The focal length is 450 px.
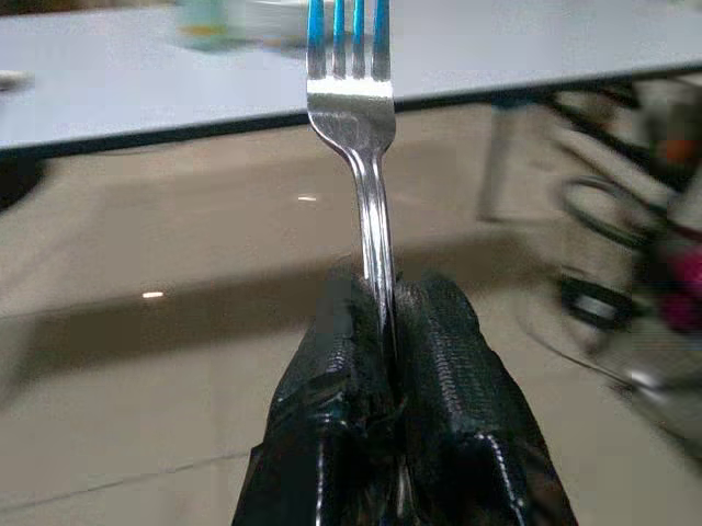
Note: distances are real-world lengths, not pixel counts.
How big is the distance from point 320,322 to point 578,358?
3.543 feet

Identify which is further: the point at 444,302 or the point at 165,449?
the point at 165,449

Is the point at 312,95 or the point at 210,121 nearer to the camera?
the point at 312,95

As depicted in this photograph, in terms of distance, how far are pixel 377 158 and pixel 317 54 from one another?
0.129ft

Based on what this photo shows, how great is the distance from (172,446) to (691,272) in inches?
45.29

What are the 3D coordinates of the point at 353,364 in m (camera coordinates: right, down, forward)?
(0.000, 0.015, 0.063)

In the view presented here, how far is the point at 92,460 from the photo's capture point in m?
0.859

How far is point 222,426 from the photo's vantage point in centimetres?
88.4

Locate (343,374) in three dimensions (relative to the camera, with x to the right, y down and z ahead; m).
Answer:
(-0.001, 0.016, 0.061)

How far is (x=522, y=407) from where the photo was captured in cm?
6.1

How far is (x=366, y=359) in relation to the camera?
66 mm

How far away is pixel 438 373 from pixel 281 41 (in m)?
0.648

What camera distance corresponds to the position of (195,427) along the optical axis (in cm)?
88.6

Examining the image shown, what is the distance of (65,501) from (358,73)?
1002mm

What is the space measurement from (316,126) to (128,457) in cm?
94.9

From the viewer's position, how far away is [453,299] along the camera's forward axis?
0.080 m

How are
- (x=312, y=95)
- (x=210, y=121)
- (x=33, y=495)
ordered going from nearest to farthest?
(x=312, y=95), (x=210, y=121), (x=33, y=495)

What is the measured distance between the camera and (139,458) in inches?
33.67

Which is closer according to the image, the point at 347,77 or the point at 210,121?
the point at 347,77

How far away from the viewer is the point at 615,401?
91.6cm

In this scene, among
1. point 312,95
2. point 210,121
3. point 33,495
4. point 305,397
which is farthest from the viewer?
point 33,495

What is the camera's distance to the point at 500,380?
2.46 inches

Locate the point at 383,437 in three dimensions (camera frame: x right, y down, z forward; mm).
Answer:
(5, 26, 64)
